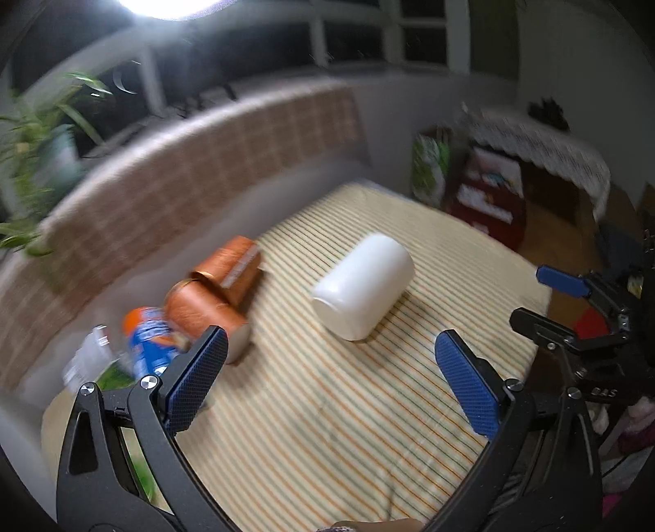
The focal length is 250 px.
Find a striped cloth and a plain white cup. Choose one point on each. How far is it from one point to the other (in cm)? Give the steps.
Striped cloth: pixel (321, 429), depth: about 19.3 cm
Plain white cup: pixel (351, 300), depth: about 21.4 cm
Difference across the image: about 12.3 cm
Depth difference = 21.4 - 19.3 = 2.1 cm
Straight-line distance = sqrt(difference across the image^2 + depth difference^2) = sqrt(12.3^2 + 2.1^2) = 12.5 cm
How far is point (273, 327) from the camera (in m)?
0.278
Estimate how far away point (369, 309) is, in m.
0.221
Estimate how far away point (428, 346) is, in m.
0.238
